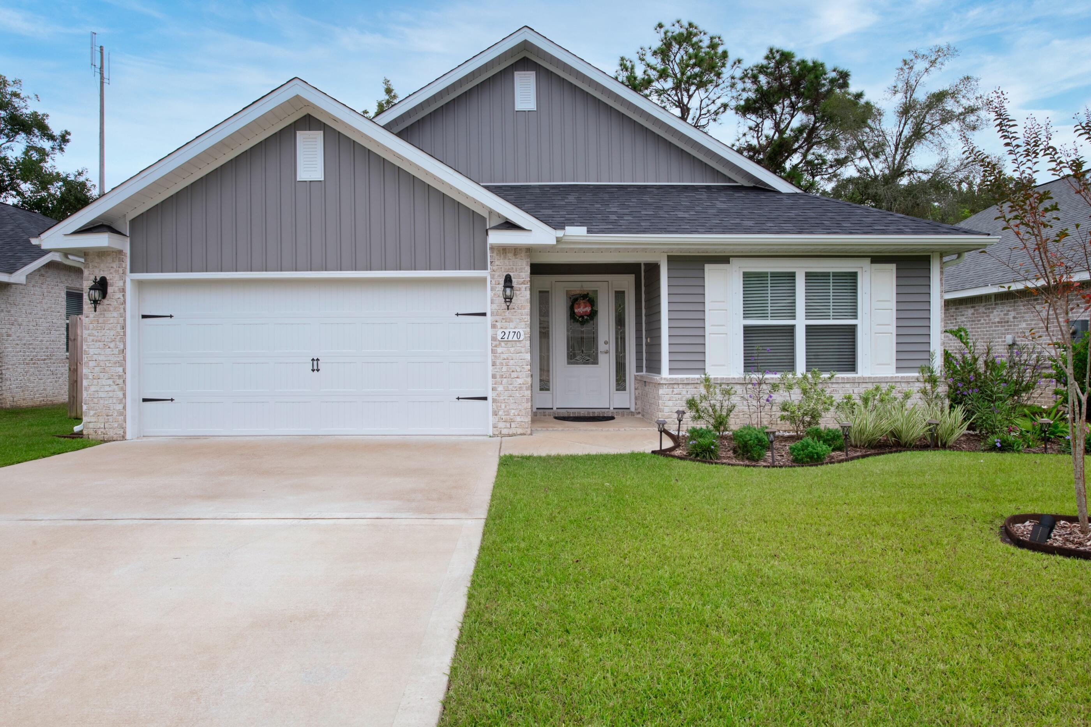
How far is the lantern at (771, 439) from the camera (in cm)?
702.0
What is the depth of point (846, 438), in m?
7.685
